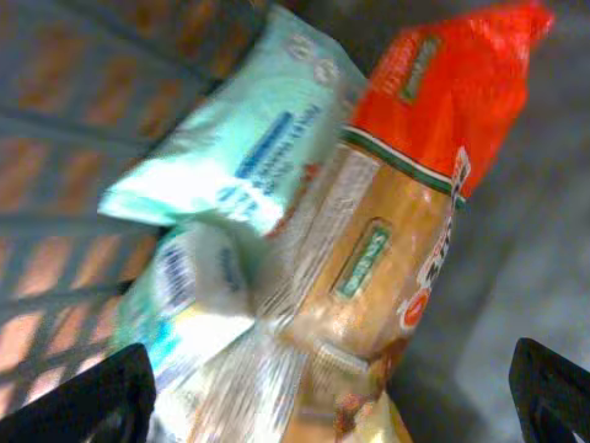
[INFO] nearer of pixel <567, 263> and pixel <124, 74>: Pixel <124, 74>
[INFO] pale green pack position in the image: <235, 135>
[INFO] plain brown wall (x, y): Not in view
